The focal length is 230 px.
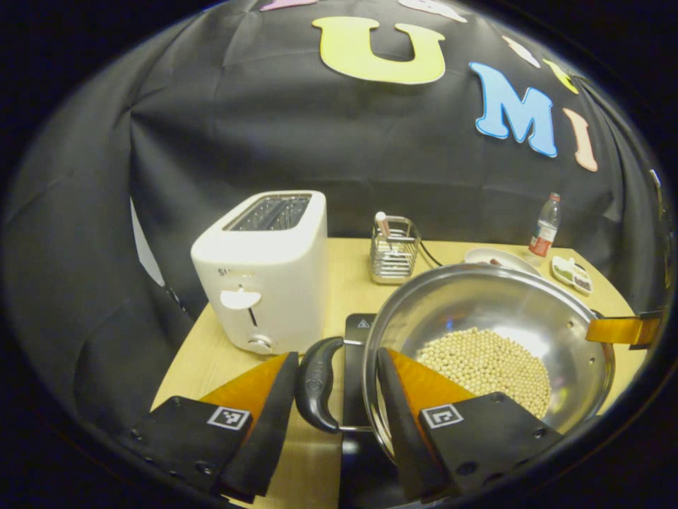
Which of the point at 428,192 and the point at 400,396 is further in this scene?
the point at 428,192

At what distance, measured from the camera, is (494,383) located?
0.475 ft

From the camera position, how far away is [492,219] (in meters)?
0.54

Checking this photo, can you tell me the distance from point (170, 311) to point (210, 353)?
0.41 metres

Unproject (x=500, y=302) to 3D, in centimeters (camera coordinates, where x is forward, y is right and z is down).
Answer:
(21.5, 19.4, 6.4)

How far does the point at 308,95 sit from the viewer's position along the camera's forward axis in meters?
0.37

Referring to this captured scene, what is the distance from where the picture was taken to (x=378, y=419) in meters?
0.08

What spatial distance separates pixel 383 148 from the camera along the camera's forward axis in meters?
0.45

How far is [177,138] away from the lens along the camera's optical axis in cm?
37.0

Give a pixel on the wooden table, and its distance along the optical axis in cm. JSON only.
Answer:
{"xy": [348, 269], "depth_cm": 45.6}

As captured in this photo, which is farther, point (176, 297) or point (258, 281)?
point (176, 297)

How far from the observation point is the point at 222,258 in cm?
17.8

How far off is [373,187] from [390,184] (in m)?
0.04

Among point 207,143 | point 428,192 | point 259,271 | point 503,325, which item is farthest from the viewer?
point 428,192

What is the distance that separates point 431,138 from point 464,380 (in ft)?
1.75

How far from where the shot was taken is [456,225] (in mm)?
557

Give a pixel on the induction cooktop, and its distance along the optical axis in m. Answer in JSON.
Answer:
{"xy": [356, 332], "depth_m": 0.248}

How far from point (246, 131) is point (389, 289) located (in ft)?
1.59

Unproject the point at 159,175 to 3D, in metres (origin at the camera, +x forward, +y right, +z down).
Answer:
(0.407, -0.458, -0.234)
